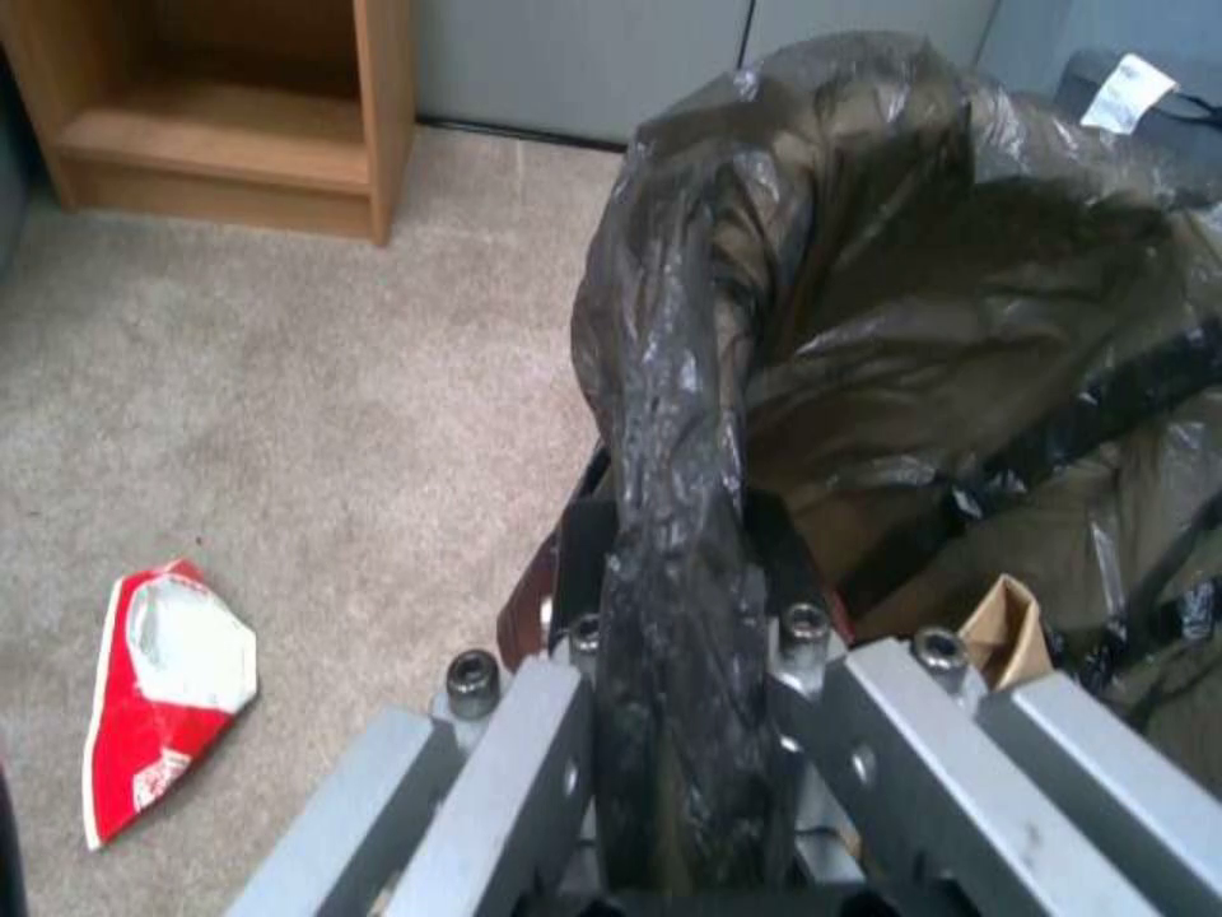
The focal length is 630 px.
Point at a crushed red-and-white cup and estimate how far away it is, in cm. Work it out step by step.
Pixel: (161, 696)
Opposite edges: (93, 698), (233, 719)
Span in the image = √((233 - 93)² + (719 - 698)²) = 142 px
Physical span ≈ 11.1 cm
Depth = focal length × physical span / span in the image = 630 × 11.1 / 142 = 49.2 cm
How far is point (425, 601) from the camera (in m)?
0.604
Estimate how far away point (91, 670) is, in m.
0.516
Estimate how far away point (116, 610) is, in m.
0.533
